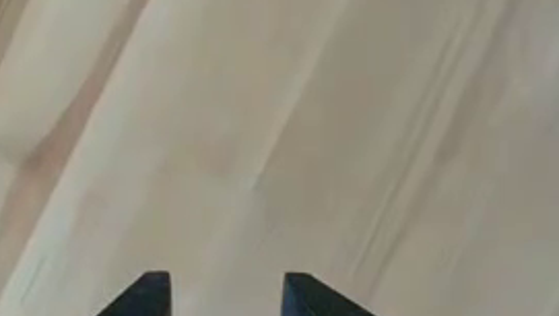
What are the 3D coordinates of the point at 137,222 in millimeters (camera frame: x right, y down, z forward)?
(-68, 31, 313)

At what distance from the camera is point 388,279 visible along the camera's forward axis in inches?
11.78

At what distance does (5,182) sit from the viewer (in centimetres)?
32.2

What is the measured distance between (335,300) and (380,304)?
0.210 meters

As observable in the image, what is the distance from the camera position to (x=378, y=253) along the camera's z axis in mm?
301

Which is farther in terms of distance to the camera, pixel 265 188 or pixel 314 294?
pixel 265 188

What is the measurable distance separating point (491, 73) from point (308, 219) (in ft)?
0.329

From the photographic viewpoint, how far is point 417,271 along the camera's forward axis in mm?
298

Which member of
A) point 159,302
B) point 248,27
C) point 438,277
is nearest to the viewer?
point 159,302

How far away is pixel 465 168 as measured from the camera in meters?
0.301

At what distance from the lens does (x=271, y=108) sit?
313 mm

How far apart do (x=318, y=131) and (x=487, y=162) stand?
0.072 meters

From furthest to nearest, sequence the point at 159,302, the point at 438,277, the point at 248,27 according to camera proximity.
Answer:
the point at 248,27
the point at 438,277
the point at 159,302

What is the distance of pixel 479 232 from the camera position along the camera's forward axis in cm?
29.8

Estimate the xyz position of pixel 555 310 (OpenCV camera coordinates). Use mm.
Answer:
(111, 63, 291)

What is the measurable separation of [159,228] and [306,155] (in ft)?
0.249

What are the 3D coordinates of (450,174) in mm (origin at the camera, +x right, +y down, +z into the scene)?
(72, 8, 302)

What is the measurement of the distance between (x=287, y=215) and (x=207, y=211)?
0.037m

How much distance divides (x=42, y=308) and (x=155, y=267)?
0.203 ft

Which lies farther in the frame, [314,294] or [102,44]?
[102,44]

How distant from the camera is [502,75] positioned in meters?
0.304

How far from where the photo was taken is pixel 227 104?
31.5cm

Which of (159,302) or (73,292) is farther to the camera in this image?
(73,292)
